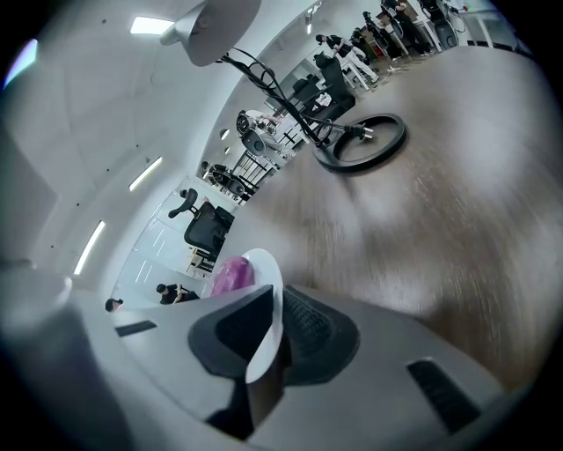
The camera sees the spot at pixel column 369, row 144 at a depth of 17.5 centimeters.
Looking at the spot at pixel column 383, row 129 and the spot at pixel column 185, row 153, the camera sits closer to the spot at pixel column 383, row 129.
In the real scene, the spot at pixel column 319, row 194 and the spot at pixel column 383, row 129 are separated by 15.8 centimeters, point to point.
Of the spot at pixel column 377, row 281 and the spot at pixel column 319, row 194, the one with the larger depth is the spot at pixel column 319, row 194.
